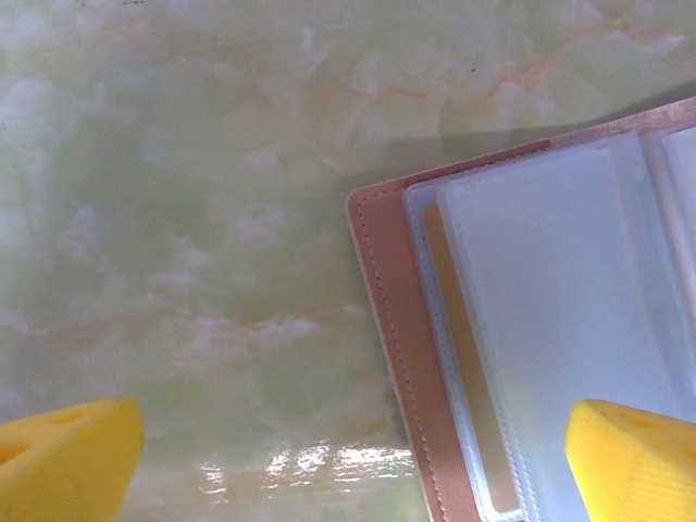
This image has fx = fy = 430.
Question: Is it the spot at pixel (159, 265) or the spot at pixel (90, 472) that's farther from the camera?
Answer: The spot at pixel (159, 265)

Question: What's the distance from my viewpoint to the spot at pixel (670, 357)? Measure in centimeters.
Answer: About 11.8 cm

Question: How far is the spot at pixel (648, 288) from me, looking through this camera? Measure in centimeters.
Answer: About 11.7 cm

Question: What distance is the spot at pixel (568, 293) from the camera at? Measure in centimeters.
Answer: About 11.4 cm

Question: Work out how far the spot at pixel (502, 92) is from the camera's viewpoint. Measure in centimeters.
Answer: About 12.2 cm

